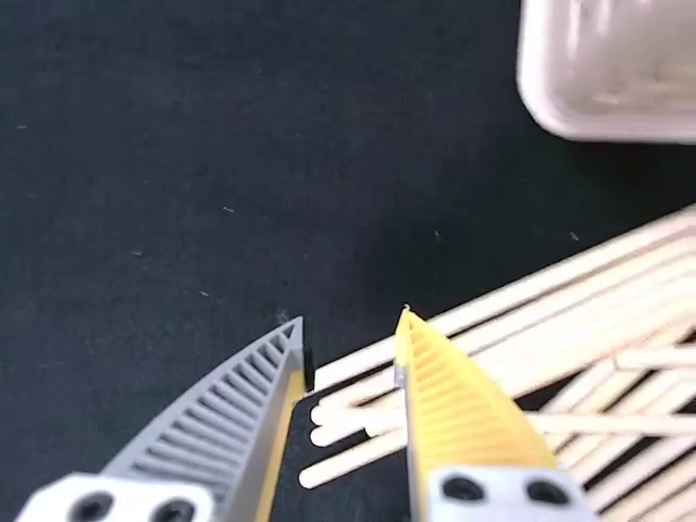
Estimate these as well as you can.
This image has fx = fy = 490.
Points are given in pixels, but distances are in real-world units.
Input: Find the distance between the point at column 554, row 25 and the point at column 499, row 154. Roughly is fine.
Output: 37 millimeters
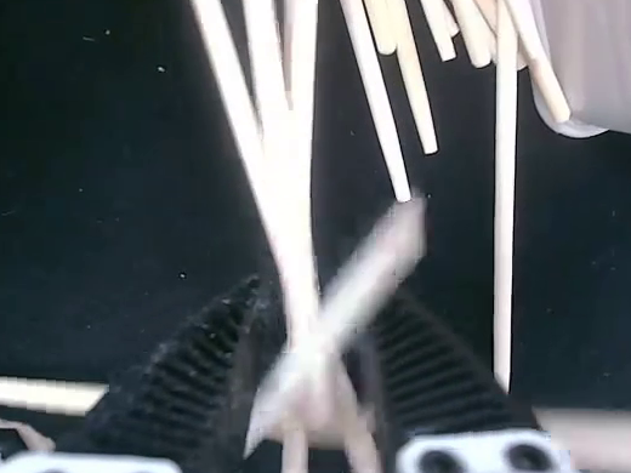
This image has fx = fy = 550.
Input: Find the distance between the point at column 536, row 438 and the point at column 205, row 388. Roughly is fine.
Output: 53 millimeters
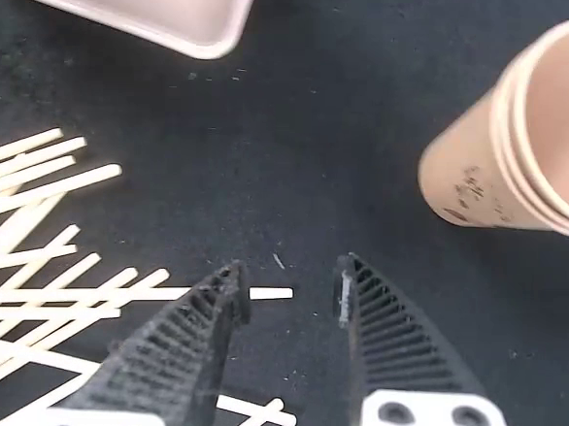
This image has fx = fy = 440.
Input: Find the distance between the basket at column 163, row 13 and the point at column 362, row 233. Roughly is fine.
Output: 143 millimeters
